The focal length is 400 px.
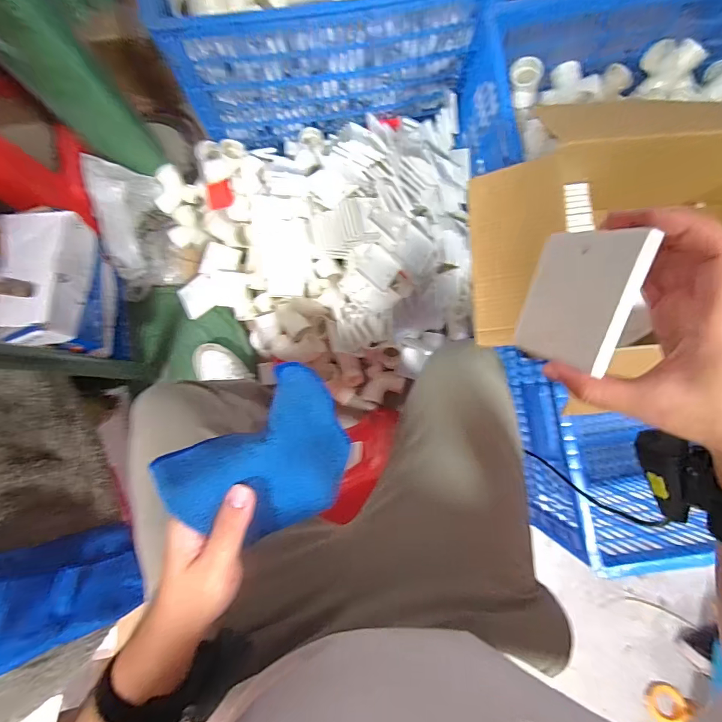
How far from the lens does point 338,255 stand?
0.933m

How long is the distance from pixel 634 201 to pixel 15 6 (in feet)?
3.488

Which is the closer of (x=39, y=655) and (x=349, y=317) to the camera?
(x=39, y=655)

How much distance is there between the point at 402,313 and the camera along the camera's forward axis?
0.921 m

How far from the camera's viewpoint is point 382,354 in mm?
967

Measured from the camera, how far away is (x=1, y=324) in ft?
2.405

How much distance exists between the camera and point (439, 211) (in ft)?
3.076

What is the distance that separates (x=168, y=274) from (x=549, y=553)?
1.216 meters

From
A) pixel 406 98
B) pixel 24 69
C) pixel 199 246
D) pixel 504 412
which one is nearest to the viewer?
pixel 504 412

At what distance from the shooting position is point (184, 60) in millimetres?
745

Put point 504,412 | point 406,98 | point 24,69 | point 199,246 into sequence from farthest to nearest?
point 199,246, point 406,98, point 24,69, point 504,412

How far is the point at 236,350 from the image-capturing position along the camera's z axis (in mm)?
1001

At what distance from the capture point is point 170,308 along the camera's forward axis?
1.005m

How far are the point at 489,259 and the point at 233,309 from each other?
2.281 feet

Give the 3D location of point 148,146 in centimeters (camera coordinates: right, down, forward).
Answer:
(-49.1, -49.7, 93.3)

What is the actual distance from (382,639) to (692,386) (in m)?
0.327

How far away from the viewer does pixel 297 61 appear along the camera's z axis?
778mm

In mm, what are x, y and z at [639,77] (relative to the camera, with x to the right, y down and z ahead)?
(576, -588, 835)

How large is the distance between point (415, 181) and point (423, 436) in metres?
0.640

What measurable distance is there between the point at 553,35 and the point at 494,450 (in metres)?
0.873

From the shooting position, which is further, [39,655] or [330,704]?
[39,655]

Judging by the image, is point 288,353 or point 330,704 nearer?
point 330,704

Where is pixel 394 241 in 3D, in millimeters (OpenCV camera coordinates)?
(75, -263, 889)
